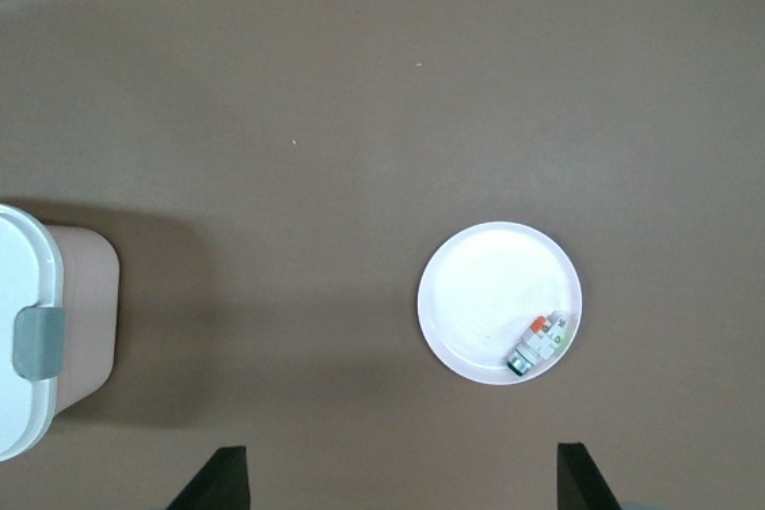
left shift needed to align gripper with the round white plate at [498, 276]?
no
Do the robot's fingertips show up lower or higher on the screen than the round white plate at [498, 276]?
lower
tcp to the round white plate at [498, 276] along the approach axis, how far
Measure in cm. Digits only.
43.9
